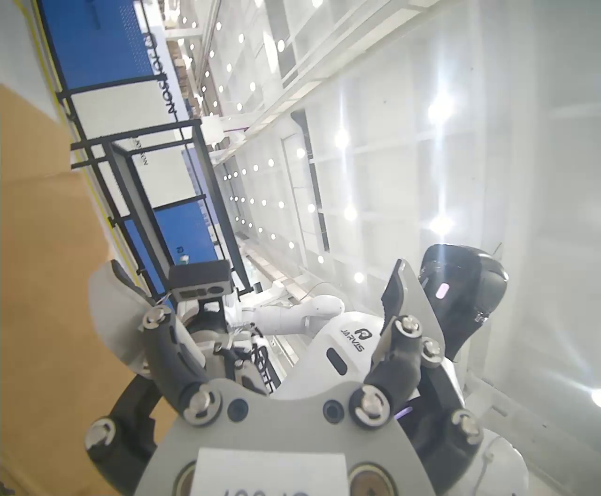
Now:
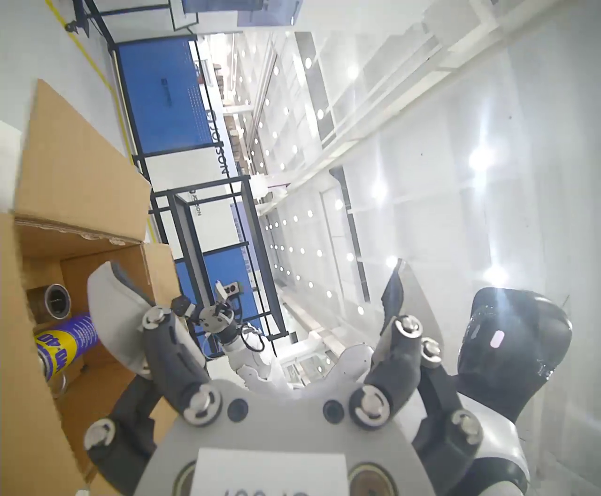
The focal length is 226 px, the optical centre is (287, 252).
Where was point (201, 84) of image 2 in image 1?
[136, 2]
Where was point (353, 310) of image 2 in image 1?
[314, 259]
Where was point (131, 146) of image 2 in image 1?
[53, 80]
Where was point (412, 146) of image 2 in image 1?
[376, 92]
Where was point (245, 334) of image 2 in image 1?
moved
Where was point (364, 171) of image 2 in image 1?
[327, 116]
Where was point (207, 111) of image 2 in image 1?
[145, 34]
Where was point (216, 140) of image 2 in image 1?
[158, 71]
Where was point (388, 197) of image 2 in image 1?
[350, 146]
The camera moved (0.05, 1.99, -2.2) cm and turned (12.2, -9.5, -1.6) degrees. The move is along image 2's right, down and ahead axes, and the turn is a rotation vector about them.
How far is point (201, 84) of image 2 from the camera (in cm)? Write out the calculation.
Match in image 1: (136, 2)
Lens distortion: too large to triangulate
Estimated depth ~ 288.4 cm
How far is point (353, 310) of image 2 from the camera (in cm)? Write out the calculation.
Match in image 1: (314, 259)
Lens distortion: small
With the camera's turn undone = (314, 259) rotated by (-12.2, 9.5, 1.6) degrees = (354, 311)
Parallax in x = 354 - 353 = 1 px, too small to triangulate
Estimated depth ~ 587.6 cm
